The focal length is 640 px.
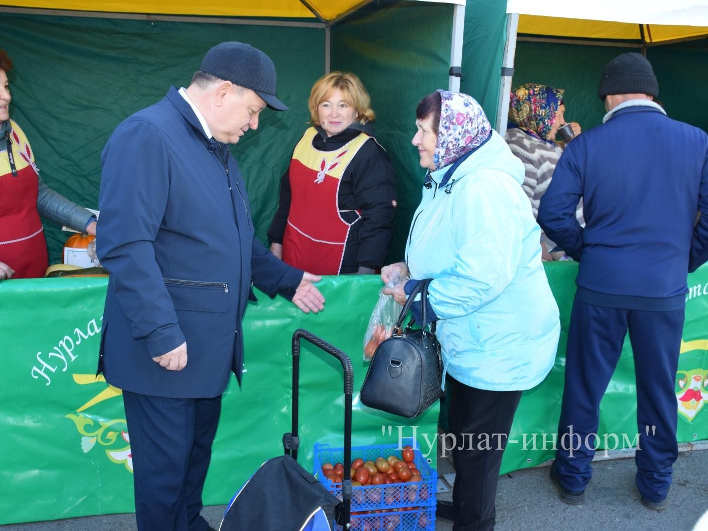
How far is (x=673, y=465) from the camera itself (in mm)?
3377

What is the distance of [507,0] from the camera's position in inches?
112

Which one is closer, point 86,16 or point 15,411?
point 15,411

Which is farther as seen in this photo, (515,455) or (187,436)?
(515,455)

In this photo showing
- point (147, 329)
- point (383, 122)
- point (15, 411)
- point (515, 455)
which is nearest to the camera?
point (147, 329)

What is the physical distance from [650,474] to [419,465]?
1091 mm

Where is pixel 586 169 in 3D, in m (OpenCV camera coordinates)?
(0.98, -0.40, 2.70)

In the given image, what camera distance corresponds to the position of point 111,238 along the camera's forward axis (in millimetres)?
1701

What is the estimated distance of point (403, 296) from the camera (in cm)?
234

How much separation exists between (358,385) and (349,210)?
0.99 m

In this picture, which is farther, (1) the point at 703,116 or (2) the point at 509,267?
(1) the point at 703,116

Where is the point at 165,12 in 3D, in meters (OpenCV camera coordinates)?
(-1.28, -1.72, 4.28)

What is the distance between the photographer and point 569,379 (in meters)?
2.94

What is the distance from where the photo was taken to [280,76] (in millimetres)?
4600

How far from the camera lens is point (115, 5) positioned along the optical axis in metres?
4.17

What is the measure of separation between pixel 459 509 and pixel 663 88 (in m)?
4.22

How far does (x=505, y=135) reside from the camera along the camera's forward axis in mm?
3099

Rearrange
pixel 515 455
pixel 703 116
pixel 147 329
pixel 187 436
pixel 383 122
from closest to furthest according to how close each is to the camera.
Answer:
1. pixel 147 329
2. pixel 187 436
3. pixel 515 455
4. pixel 383 122
5. pixel 703 116

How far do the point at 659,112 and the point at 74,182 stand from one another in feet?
12.1

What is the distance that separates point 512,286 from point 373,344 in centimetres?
67

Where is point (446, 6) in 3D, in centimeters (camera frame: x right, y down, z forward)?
(42, -118, 291)

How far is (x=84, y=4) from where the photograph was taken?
4110 millimetres

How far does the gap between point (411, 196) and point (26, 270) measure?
1.96 meters
